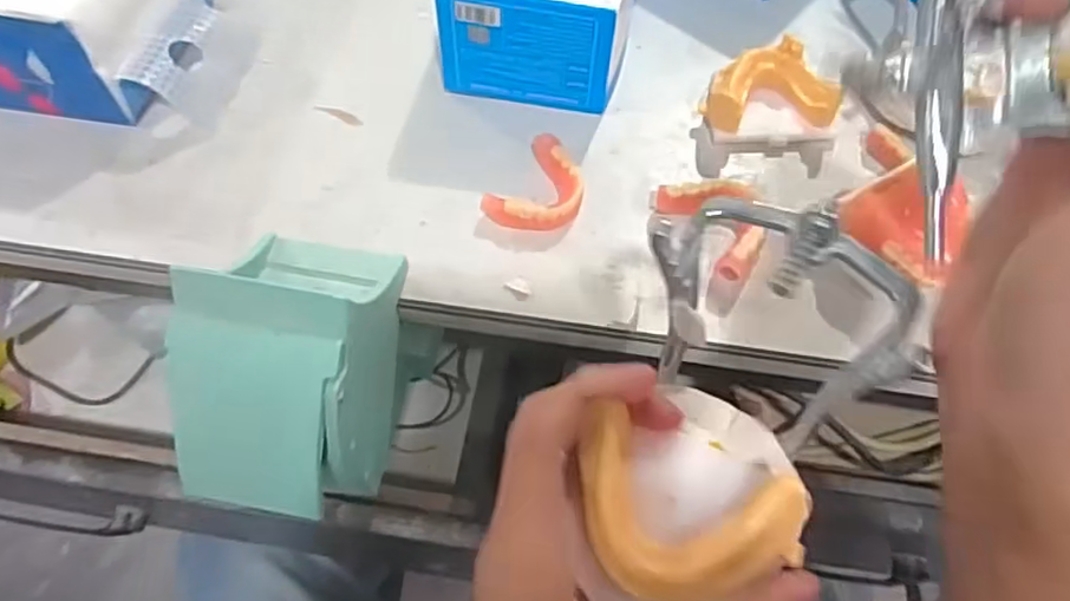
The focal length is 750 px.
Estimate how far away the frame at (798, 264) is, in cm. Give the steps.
Endpoints: (666, 311), (922, 311)
Actual size ~ 8.4 cm
Size in the image = 922 - 666 = 256 px
Depth = focal length * actual size / size in the image = 750 * 8.4 / 256 = 24.6 cm
